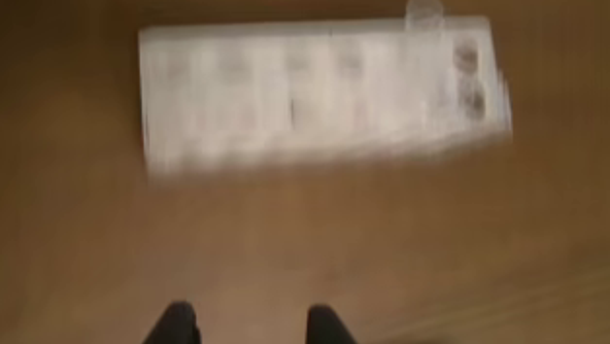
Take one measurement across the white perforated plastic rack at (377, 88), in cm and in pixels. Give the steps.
True span ~ 17.7 cm
Edge pixels: (142, 106), (496, 67)
Apparent span = sqrt((496 - 142)**2 + (106 - 67)**2) = 356 px
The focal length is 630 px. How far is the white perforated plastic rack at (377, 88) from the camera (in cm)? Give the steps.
Distance = focal length * true span / apparent span = 630 * 17.7 / 356 = 31.3 cm
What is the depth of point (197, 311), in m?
0.357
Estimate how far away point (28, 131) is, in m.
0.366
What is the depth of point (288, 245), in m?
0.372
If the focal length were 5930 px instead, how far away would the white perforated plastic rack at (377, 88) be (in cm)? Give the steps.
Distance = focal length * true span / apparent span = 5930 * 17.7 / 356 = 294.8 cm
